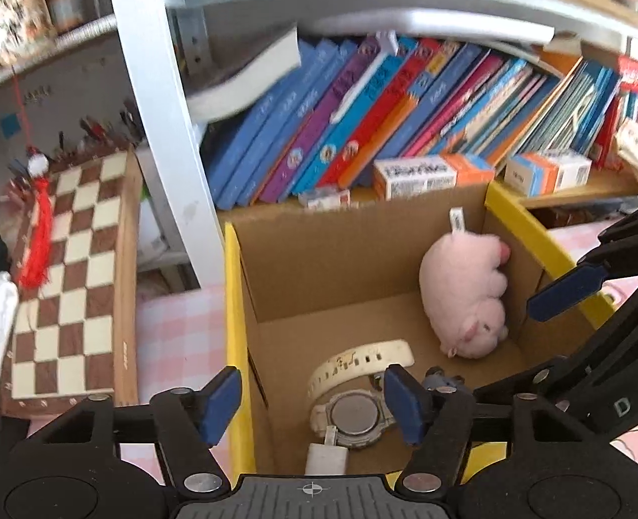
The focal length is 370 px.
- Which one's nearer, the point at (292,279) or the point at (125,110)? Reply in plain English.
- Of the point at (125,110) and the point at (292,279), the one nearer the lens is the point at (292,279).
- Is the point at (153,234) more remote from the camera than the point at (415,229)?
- yes
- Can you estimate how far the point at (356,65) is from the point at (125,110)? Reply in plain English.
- In the real scene, the point at (125,110) and the point at (356,65) are separated by 14.6 in, point to point.
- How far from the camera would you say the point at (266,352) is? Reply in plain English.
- The point at (266,352) is at a depth of 13.1 in.
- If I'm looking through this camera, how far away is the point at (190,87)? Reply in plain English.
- The distance between the lens and the point at (190,87) is 14.3 in.
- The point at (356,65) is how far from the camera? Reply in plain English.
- From the lens, the point at (356,65) is about 14.9 in away.
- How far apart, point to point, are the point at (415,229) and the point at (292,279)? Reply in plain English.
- Straight-line distance, the point at (415,229) to the point at (292,279): 4.7 in.
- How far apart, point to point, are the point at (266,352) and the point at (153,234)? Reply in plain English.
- The vector from the point at (266,352) to the point at (153,234) has a length of 9.0 in.
